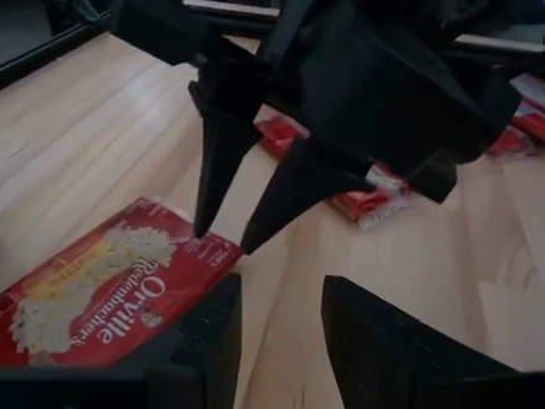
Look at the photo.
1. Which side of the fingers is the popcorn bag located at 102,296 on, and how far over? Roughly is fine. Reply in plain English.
The left/right gap between the gripper fingers and the popcorn bag located at 102,296 measures 10 cm to the left.
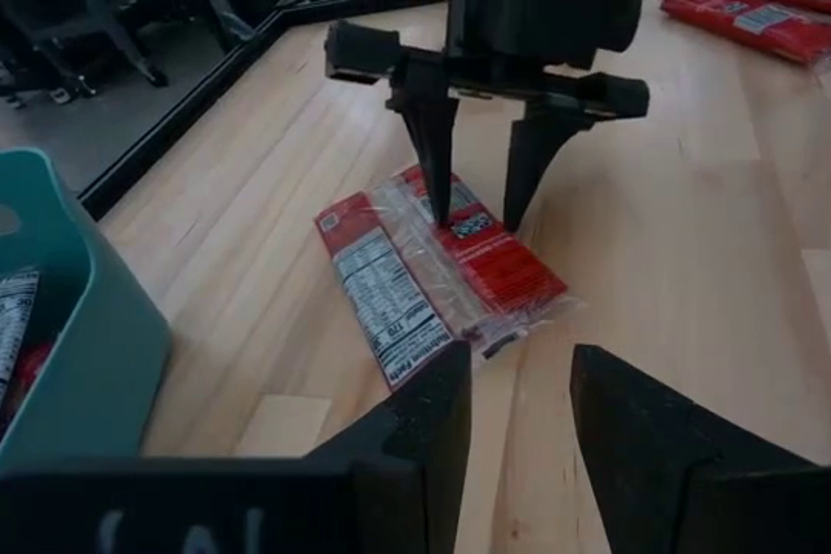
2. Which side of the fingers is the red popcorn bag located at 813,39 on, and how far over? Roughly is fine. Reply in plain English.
The left/right gap between the gripper fingers and the red popcorn bag located at 813,39 measures 22 cm to the right.
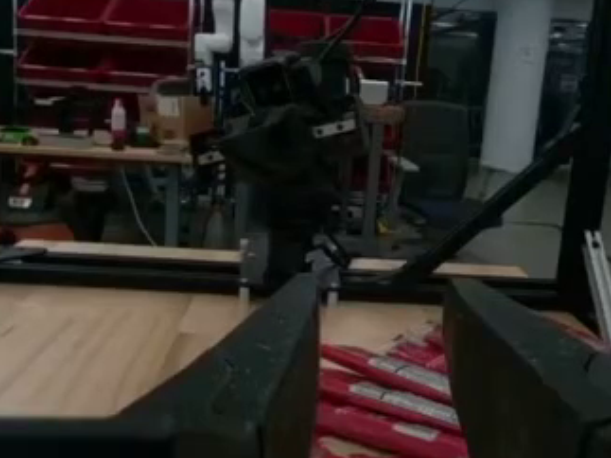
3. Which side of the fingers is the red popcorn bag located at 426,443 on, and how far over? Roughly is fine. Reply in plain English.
The left/right gap between the gripper fingers and the red popcorn bag located at 426,443 measures 5 cm to the right.
